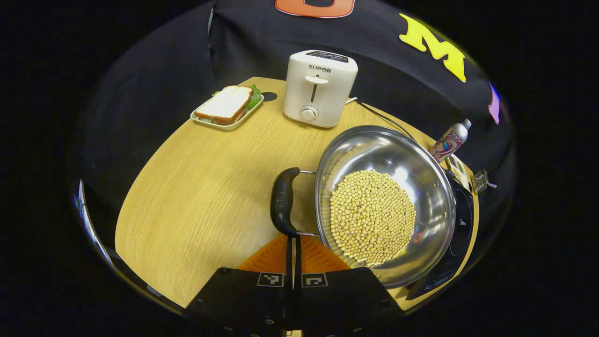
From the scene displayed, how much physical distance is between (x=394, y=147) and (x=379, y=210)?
0.125 m

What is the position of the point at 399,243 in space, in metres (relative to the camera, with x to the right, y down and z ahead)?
(0.163, 0.133, 0.176)

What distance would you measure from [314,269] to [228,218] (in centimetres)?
14.2

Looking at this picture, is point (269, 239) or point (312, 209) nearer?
point (269, 239)

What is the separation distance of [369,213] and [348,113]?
292 mm

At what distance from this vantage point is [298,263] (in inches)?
3.36

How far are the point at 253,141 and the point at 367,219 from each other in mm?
238

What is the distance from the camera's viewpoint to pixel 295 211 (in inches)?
7.69

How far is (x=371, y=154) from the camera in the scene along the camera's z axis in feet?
0.759

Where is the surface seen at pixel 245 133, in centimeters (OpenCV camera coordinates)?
(-10.0, -8.0, 25.9)

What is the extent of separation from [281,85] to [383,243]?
1.670 feet

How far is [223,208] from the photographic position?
0.180m

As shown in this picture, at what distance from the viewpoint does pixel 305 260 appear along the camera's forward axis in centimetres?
8.9

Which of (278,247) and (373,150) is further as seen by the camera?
(373,150)

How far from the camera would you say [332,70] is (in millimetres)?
178

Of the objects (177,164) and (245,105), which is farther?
(245,105)

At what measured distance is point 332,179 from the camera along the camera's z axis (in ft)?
0.711

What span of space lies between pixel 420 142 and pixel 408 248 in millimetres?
369

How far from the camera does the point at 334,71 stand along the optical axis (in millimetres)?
178

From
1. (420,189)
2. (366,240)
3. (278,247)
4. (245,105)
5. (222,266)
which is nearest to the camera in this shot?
(278,247)

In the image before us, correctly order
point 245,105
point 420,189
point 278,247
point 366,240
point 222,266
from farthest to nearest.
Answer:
point 245,105
point 420,189
point 366,240
point 222,266
point 278,247

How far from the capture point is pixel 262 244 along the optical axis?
163mm

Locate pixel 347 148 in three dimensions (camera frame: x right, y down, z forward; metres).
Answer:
(0.072, -0.039, 0.212)
